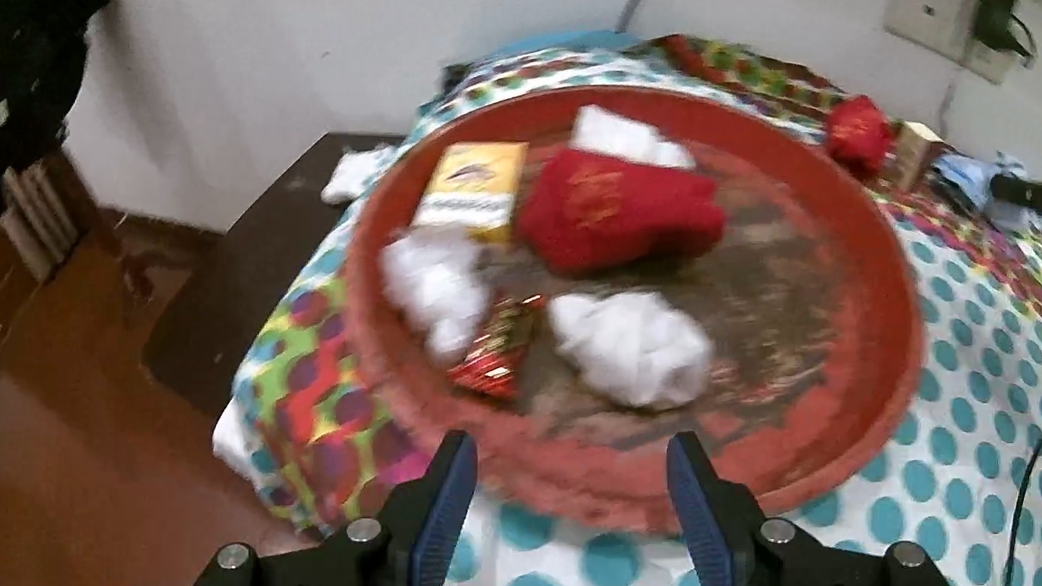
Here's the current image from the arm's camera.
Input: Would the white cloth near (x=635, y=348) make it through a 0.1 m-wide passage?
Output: yes
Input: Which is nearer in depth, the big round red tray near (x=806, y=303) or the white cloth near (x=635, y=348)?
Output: the white cloth
